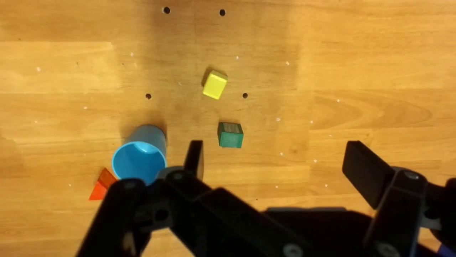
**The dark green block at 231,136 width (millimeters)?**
Around 40 mm, I'd say.

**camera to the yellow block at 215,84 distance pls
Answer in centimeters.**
Roughly 37.1 cm.

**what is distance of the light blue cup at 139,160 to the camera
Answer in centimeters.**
42.1 cm from the camera.

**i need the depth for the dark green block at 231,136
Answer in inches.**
16.1 in from the camera.

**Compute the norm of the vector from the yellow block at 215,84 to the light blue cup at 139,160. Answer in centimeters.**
approx 17.5 cm

